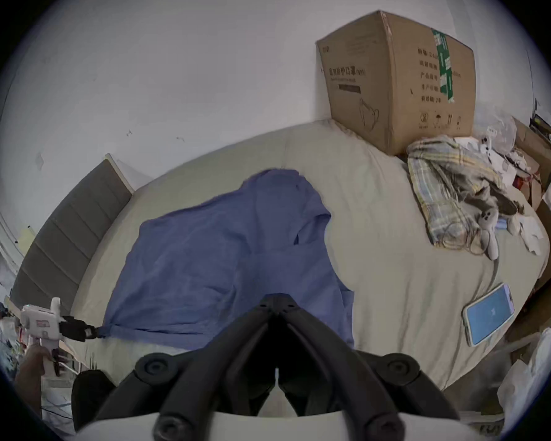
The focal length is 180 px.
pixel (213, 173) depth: 28.2 inches
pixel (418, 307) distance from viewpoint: 7.4 inches
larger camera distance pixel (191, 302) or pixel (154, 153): pixel (154, 153)
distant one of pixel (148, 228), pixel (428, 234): pixel (148, 228)
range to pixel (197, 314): 10.8 inches
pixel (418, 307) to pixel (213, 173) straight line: 31.2 inches
